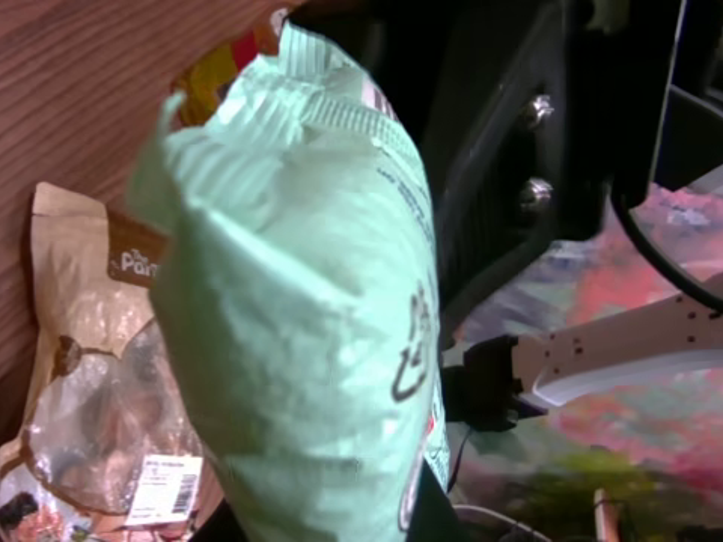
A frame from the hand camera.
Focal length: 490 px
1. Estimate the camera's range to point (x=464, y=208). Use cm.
9.6 cm.
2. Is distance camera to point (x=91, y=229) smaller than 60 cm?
Yes.
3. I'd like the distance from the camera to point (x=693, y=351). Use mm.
397 mm.
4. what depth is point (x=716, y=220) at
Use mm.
939 mm.
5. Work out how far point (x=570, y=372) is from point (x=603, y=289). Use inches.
27.6 in.
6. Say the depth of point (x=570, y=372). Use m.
0.455 m.
